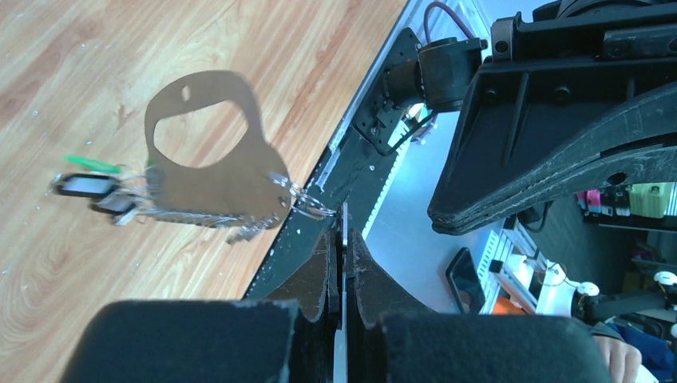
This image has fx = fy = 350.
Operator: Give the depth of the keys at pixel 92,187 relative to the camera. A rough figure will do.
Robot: 302 mm
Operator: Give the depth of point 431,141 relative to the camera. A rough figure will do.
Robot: 608 mm
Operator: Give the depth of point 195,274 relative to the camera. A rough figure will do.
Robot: 364 mm
